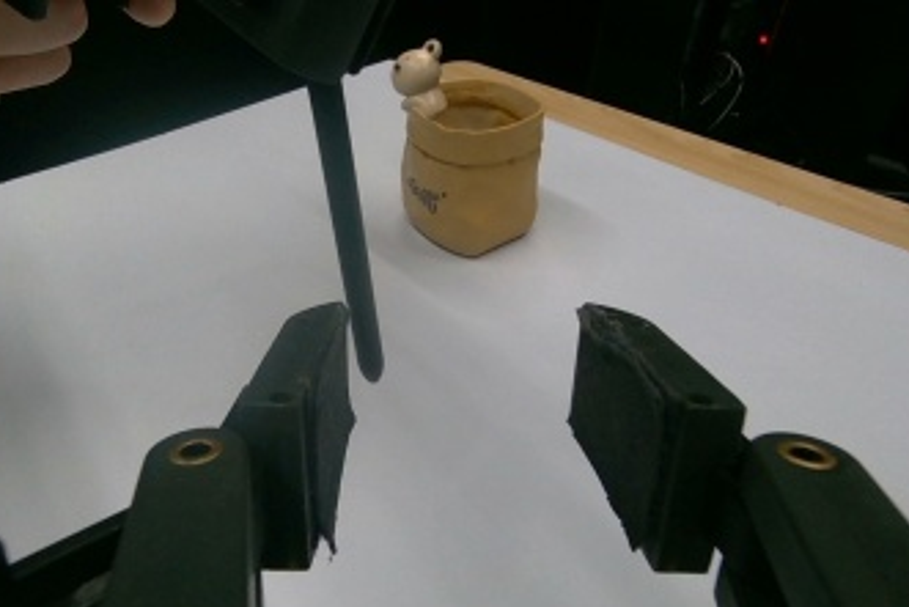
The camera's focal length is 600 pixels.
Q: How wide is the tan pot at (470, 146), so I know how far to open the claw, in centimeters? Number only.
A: 7.5
